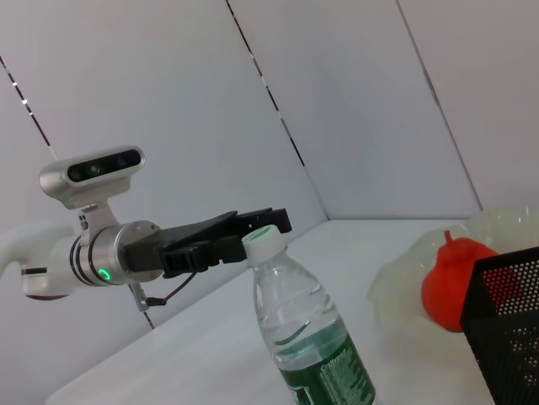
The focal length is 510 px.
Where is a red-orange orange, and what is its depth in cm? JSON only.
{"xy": [448, 283], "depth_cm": 45.4}
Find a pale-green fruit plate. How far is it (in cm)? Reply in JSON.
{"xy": [396, 283], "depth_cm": 52.8}
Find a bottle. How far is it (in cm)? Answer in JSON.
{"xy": [309, 337], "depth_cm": 36.2}
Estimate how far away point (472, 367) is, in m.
0.414
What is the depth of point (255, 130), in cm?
98.2
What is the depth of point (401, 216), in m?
0.840
